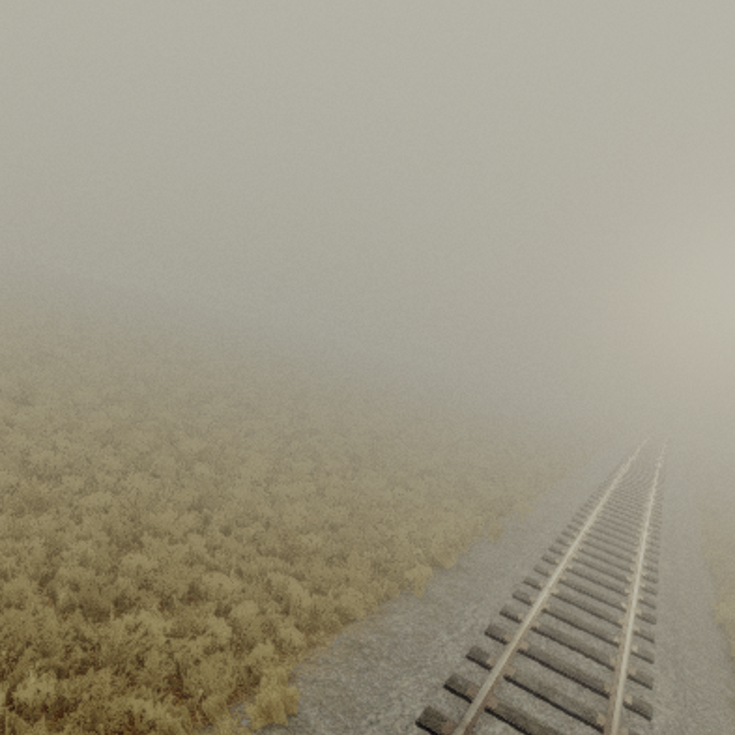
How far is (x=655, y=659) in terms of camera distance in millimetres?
11036

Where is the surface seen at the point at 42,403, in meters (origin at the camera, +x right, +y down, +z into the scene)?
(-9.07, 0.98, 15.51)

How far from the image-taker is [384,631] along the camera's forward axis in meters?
9.20

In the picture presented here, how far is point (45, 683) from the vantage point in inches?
223

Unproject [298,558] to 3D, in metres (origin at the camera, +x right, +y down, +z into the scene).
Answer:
(-1.39, 3.81, 11.44)

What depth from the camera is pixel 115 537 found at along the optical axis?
976cm

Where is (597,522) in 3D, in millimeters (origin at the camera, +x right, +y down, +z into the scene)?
(7338, 5180, 20333)

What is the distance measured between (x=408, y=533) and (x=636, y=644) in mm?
5119

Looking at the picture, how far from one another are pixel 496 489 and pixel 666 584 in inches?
276

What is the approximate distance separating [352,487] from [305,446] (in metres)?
2.45

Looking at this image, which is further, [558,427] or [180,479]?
[558,427]

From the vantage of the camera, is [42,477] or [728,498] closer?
[42,477]

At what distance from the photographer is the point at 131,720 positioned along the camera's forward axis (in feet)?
20.1

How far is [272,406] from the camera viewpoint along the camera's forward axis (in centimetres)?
2387

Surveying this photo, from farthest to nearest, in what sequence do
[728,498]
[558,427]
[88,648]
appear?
[558,427]
[728,498]
[88,648]

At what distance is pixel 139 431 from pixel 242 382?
44.3ft

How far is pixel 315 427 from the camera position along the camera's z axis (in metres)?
24.1

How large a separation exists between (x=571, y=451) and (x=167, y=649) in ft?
110

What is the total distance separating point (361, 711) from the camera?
6.93m

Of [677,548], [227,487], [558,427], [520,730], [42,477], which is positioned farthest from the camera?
[558,427]

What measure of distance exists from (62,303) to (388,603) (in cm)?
3430

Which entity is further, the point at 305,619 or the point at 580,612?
the point at 580,612
